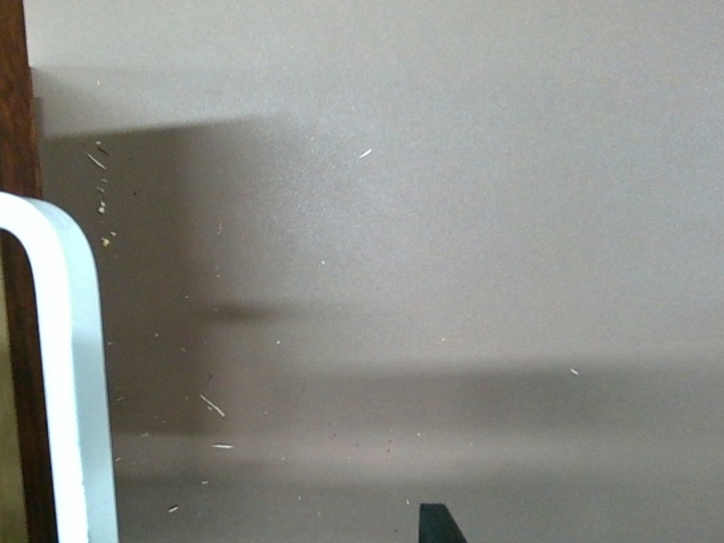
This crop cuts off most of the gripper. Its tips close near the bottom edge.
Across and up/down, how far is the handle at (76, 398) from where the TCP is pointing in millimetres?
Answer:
Translate 38 millimetres left and 51 millimetres up.
